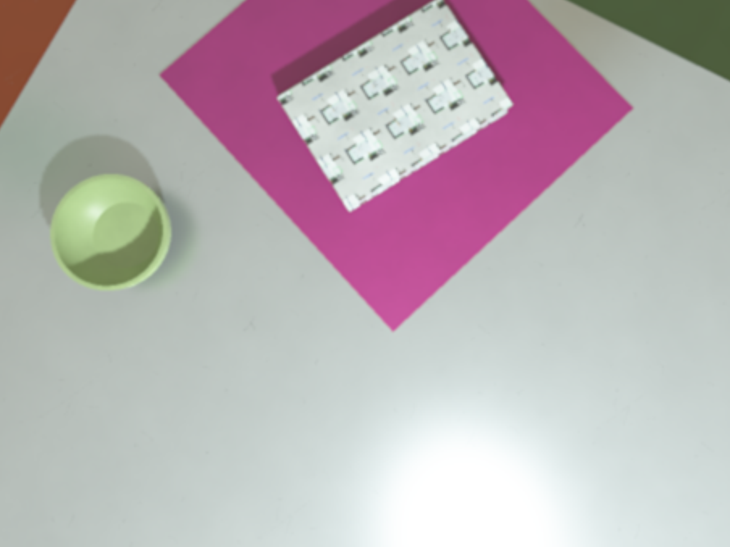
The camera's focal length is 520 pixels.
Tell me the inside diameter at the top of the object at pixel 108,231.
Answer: 113 mm
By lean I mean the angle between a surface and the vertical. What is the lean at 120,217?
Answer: 90 degrees
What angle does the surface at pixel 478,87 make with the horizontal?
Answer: 0 degrees
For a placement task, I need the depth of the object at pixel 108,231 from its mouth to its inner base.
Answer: 36 mm
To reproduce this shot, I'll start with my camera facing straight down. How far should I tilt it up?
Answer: 2 degrees
